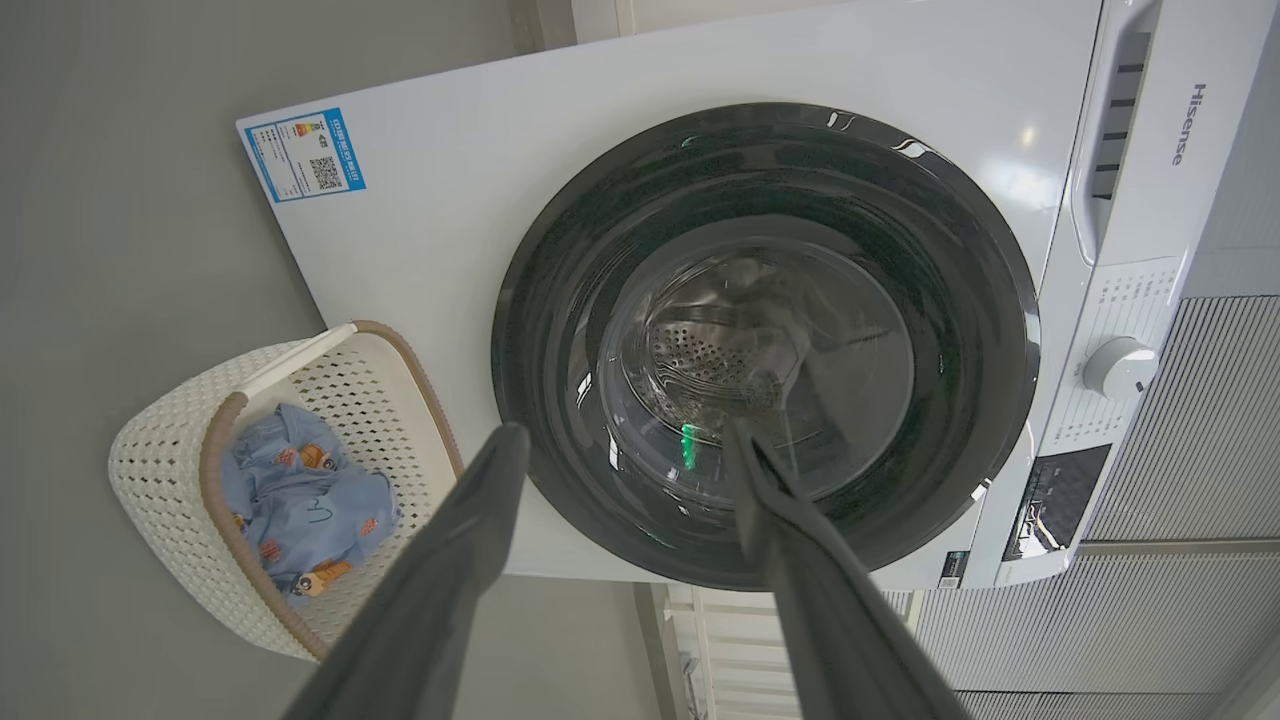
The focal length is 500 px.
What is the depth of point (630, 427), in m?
0.531
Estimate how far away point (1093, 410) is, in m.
0.435
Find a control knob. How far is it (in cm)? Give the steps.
Location: (1120, 367)
Edges: (1105, 396), (1135, 339)
Size in the image = √((1135 − 1105)² + (396 − 339)²) = 64 px
Physical size ≈ 5.2 cm
Depth = focal length × physical size / size in the image = 500 × 5.2 / 64 = 40.6 cm
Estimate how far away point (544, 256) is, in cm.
40.3
